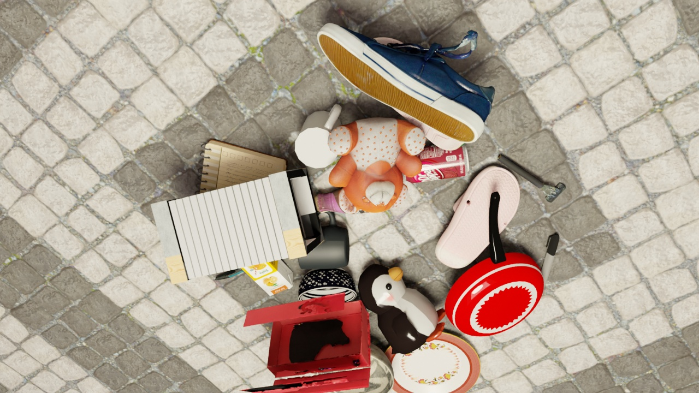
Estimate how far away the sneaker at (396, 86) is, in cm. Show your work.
Edges: (320, 29), (479, 136)
Actual size across the view ~ 29.6 cm
Size in the image = sqrt((479 - 320)**2 + (136 - 29)**2) = 192 px
Focal length ~ 500 px
Depth = focal length * actual size / size in the image = 500 * 29.6 / 192 = 77.1 cm
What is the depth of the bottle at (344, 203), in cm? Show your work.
Edges: (318, 211), (368, 211)
Actual size across the view ~ 9.6 cm
Size in the image = 368 - 318 = 50 px
Depth = focal length * actual size / size in the image = 500 * 9.6 / 50 = 96.0 cm
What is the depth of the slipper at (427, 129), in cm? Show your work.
Edges: (374, 38), (448, 150)
Actual size across the view ~ 22.9 cm
Size in the image = sqrt((448 - 374)**2 + (150 - 38)**2) = 134 px
Depth = focal length * actual size / size in the image = 500 * 22.9 / 134 = 85.4 cm
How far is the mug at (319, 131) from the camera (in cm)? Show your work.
Edges: (320, 110), (315, 168)
Actual size across the view ~ 10.3 cm
Size in the image = sqrt((320 - 315)**2 + (168 - 110)**2) = 58 px
Depth = focal length * actual size / size in the image = 500 * 10.3 / 58 = 88.8 cm
